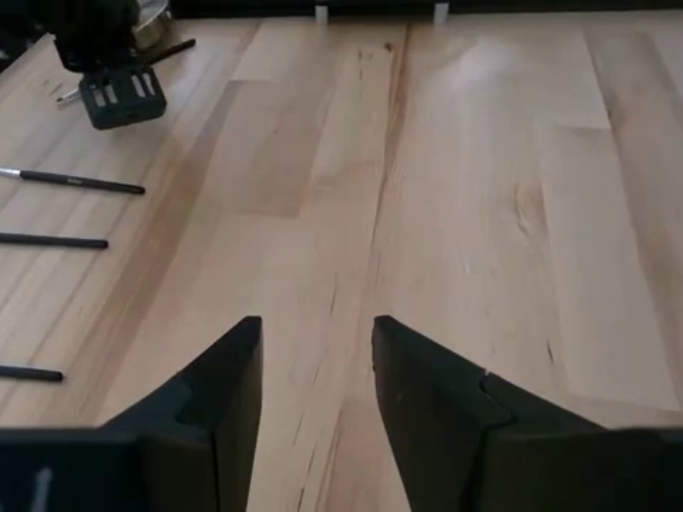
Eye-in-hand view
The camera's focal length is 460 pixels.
Prompt: Would a leftward move of the gripper carry it toward the handle at pixel (x=19, y=239)?
Response: Yes.

Prompt: After the gripper moves 10 in in its pointing direction, are the fingertips short of the point level with the handle at pixel (x=19, y=239)?
Response: No.

